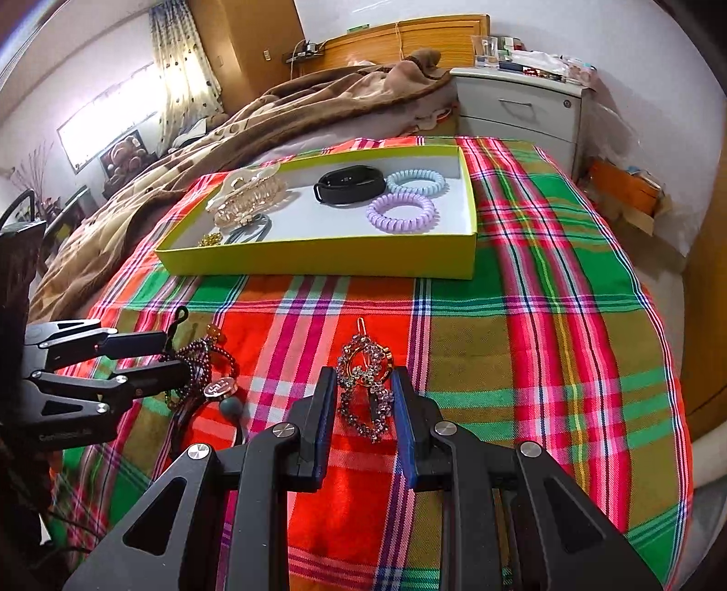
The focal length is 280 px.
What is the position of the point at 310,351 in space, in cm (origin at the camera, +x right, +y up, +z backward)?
(-2.9, -3.1, -15.2)

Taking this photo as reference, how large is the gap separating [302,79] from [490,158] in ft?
4.49

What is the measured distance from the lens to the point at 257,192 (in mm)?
264

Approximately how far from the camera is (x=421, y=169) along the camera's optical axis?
256mm

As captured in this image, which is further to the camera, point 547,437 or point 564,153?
point 564,153

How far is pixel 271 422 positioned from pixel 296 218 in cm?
18.2

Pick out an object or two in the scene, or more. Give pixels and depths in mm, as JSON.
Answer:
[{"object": "plaid cloth", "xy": [570, 346], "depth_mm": 120}, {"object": "yellow-green tray", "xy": [317, 261], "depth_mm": 180}]

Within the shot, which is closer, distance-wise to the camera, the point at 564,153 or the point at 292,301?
the point at 292,301

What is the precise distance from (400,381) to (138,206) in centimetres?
94.1

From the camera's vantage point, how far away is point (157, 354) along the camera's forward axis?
0.17 metres

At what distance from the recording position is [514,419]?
0.11 m

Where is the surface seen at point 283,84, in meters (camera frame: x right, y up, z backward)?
(-0.409, 1.104, -1.127)

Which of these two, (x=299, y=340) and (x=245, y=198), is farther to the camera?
(x=245, y=198)

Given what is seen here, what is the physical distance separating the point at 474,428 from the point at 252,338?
0.14m

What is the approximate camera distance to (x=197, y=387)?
0.14 meters

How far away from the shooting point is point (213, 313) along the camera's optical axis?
7.38 inches

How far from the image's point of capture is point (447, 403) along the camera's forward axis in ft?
0.39

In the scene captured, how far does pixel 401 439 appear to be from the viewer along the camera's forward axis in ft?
0.27
